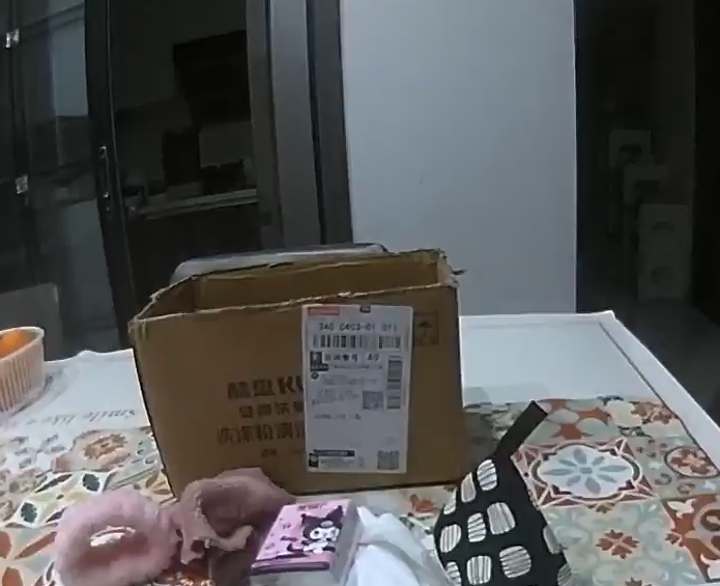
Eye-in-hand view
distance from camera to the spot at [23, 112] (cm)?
184.8 centimeters
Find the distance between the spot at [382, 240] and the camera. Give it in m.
1.697 meters
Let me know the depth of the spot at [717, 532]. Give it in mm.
348 millimeters
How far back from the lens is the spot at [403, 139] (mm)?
1632 millimeters
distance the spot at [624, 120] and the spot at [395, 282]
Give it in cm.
373.0 centimeters
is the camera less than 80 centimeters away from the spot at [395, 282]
yes
